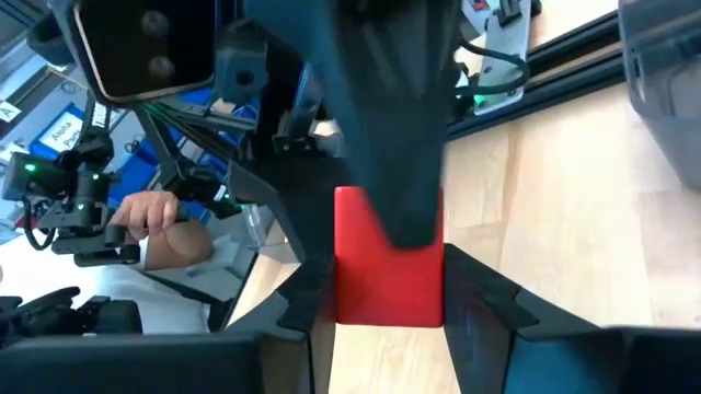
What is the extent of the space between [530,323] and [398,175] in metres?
0.039

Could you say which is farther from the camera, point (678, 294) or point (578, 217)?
point (578, 217)

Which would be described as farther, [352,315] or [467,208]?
[467,208]

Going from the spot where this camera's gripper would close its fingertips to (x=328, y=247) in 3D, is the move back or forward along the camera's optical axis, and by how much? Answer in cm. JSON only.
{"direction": "forward", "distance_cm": 2.5}

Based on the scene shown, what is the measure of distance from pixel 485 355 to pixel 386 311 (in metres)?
0.028

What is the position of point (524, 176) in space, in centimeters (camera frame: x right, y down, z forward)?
(15.2, -2.0, 31.2)

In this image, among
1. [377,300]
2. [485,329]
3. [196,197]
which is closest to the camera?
[485,329]

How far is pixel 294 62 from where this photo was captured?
0.451 feet

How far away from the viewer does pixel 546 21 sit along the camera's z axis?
40.8cm

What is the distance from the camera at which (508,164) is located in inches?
13.07

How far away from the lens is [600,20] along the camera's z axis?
1.067 feet

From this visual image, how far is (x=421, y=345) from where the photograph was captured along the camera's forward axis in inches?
11.40

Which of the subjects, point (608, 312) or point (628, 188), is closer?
point (608, 312)

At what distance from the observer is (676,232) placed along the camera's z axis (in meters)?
0.210

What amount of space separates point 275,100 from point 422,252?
0.094m

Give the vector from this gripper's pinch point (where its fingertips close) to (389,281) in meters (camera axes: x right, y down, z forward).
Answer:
(-0.001, 0.003, -0.016)

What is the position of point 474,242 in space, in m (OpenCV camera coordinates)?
(0.107, 0.038, 0.309)

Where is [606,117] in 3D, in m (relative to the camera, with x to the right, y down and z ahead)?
(0.207, -0.066, 0.286)

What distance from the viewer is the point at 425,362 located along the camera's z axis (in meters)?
0.278

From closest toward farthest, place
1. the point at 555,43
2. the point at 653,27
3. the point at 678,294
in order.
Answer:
the point at 678,294
the point at 653,27
the point at 555,43

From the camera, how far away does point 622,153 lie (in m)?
0.260

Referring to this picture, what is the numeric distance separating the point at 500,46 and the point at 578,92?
0.421 feet

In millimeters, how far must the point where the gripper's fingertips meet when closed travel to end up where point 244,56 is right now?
92

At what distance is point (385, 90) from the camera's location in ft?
0.272

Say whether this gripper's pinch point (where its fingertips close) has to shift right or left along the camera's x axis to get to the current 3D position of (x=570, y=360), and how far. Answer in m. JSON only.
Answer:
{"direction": "right", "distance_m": 0.019}

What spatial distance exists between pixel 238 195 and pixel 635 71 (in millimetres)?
239

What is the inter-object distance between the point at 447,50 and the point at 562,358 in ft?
0.242
